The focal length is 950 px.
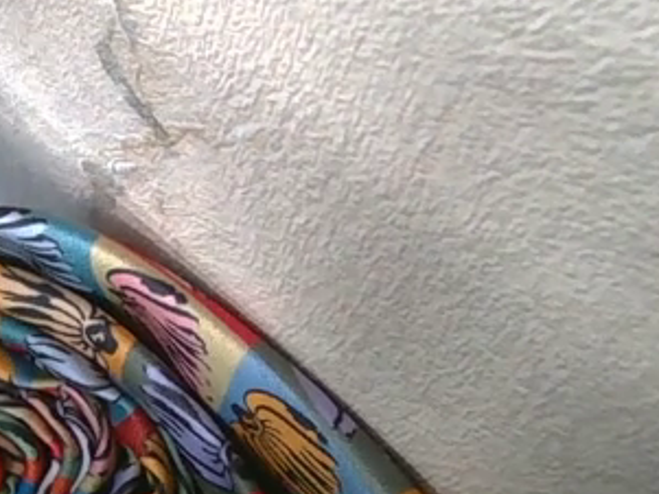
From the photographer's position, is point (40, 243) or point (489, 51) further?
point (40, 243)

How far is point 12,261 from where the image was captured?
0.112 m

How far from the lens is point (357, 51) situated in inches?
2.65

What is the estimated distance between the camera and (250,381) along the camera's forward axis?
0.099 meters

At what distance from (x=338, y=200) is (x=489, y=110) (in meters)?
0.019

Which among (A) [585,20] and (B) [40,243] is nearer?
(A) [585,20]

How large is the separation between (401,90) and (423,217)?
11 mm

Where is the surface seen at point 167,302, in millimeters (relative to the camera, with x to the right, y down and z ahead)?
(-18, 6, 102)

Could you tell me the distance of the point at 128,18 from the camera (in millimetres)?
85

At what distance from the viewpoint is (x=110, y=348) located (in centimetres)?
11.0

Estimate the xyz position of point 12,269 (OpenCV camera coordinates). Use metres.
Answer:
(-0.039, 0.003, 0.112)

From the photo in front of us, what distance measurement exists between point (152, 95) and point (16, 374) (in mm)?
45

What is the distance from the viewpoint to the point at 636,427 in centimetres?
7.1

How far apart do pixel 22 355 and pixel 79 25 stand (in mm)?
44

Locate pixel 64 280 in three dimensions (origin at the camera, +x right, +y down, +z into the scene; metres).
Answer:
(-0.032, 0.004, 0.110)

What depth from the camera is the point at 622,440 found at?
0.072 m

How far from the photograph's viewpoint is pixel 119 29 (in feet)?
0.284

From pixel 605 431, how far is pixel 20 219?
2.68 inches

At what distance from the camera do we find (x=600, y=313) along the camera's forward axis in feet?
0.218
